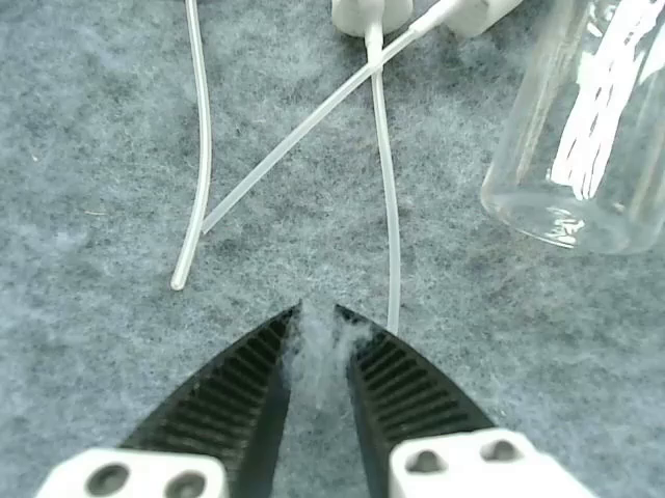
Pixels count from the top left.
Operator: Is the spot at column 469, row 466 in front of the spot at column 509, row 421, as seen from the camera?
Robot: Yes.
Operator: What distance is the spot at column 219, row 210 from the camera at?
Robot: Approx. 14.3 cm.
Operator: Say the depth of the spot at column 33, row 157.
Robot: Approx. 14.7 cm.
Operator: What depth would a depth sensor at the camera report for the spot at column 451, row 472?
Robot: Approx. 7.1 cm.
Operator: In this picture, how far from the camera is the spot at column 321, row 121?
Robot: Approx. 14.5 cm.
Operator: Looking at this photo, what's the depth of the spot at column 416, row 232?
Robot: Approx. 14.0 cm.
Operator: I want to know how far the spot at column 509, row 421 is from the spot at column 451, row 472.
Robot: Approx. 7.3 cm.
